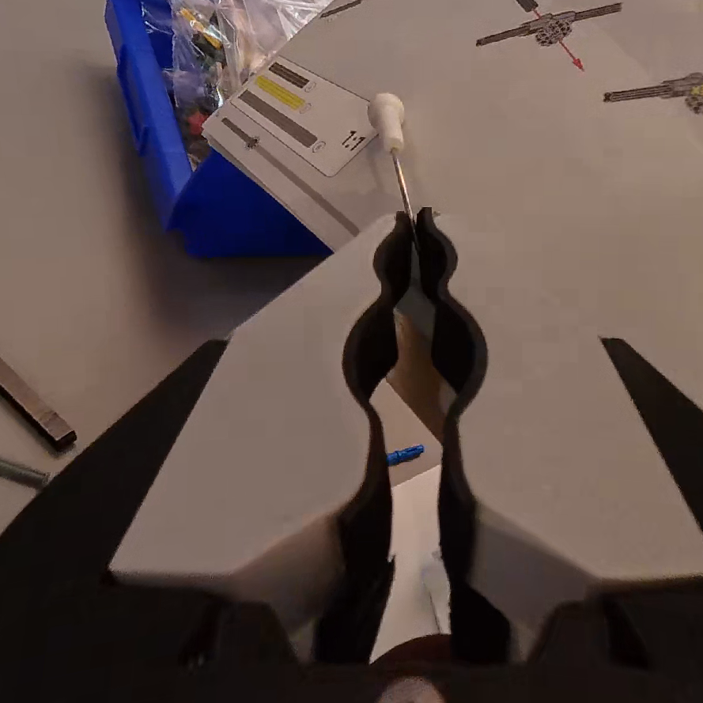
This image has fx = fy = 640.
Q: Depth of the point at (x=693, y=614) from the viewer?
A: 6.1 centimetres.
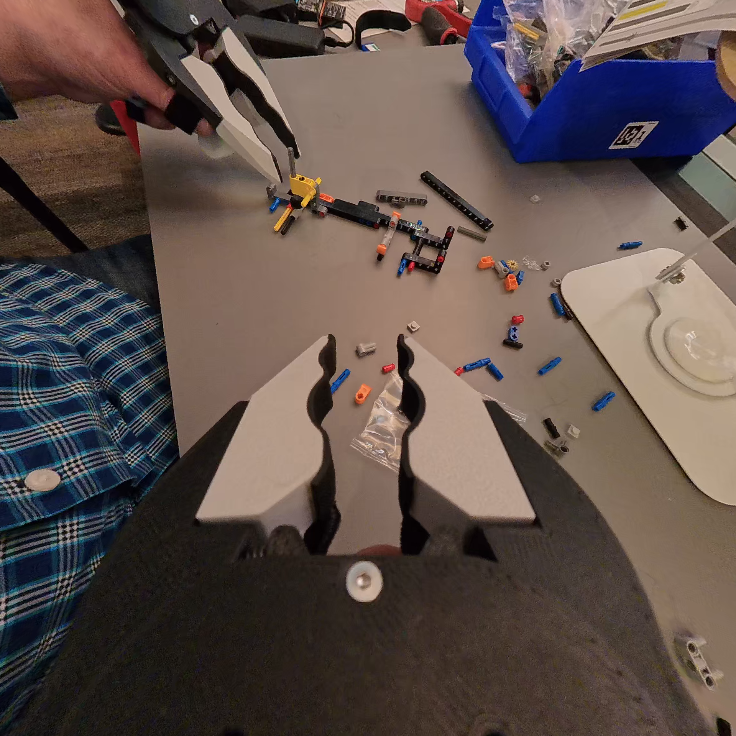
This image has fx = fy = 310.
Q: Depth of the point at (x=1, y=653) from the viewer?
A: 12.7 centimetres.
